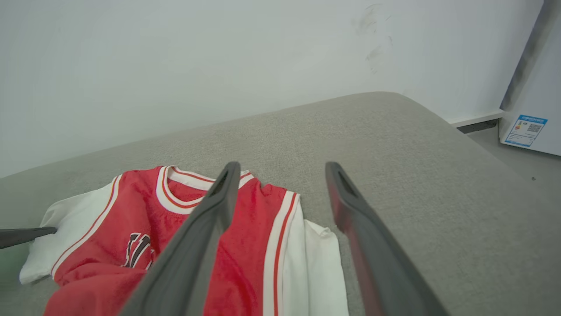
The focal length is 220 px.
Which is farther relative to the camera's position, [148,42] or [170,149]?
[148,42]

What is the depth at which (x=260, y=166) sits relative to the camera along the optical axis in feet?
1.040

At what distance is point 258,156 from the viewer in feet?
1.099

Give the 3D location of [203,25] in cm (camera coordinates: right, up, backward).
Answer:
(-18.4, 31.5, -51.2)

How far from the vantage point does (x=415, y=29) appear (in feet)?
1.868

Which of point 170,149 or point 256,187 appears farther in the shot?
point 170,149

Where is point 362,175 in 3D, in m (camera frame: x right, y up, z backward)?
(0.108, -0.027, -0.275)

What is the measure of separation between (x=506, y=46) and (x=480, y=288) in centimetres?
84.2

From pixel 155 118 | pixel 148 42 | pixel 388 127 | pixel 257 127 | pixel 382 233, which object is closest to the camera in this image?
pixel 382 233

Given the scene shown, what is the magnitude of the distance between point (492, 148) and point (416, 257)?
739mm

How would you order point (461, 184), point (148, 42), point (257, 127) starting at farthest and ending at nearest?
point (148, 42), point (257, 127), point (461, 184)

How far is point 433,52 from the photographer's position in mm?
610

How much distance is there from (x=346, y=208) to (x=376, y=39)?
2.105 feet

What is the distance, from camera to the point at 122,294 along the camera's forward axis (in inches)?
6.02

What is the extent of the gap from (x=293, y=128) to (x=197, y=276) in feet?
1.123

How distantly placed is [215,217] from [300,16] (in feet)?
1.912

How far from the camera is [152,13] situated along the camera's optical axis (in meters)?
0.485

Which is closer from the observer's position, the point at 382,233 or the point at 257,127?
the point at 382,233

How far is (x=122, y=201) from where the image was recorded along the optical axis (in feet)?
0.926

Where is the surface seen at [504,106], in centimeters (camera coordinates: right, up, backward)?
(78.2, 16.7, -70.0)

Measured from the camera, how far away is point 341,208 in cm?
8.6

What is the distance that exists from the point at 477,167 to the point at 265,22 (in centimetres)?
51.8

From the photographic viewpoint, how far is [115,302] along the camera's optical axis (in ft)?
0.484
